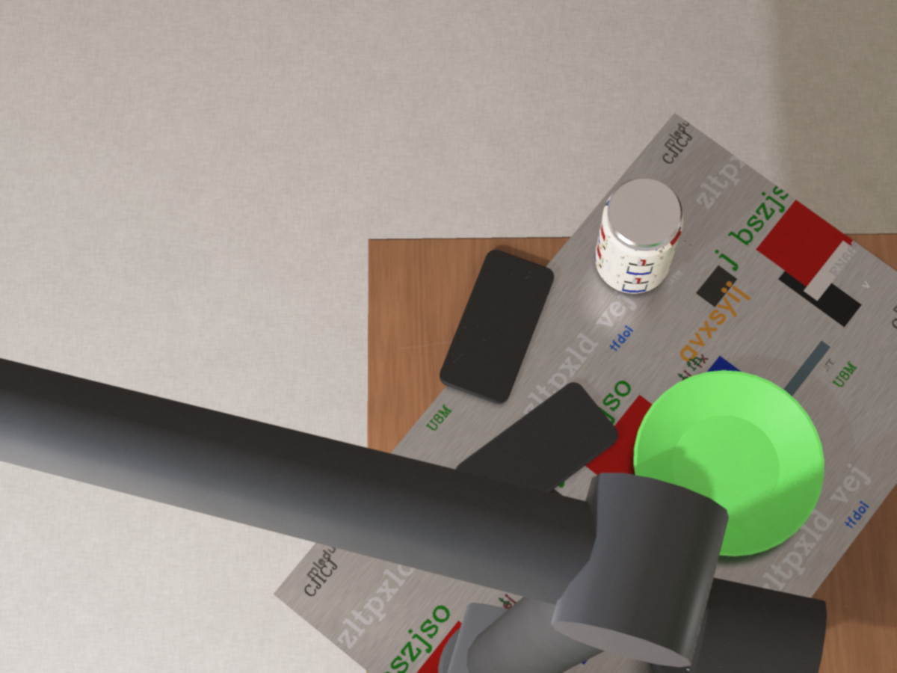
Between the phone at pixel (546, 442) and the point at (873, 191), the nearer to the camera turns out to be the phone at pixel (546, 442).
In camera coordinates, the plate at pixel (736, 454) has a depth of 181 cm.
The point at (895, 600) is at a depth of 177 cm.
The estimated distance from the point at (507, 347) to the jar at pixel (638, 235) is 19 cm.
Comparing the point at (239, 584) with the point at (507, 347), the nearer to the camera is the point at (507, 347).
The jar at pixel (638, 235) sits 174 cm from the camera.
Measured from the camera, the point at (515, 310) is 185 cm away.
Looking at the point at (237, 191) and the point at (694, 484), the one further back is the point at (237, 191).
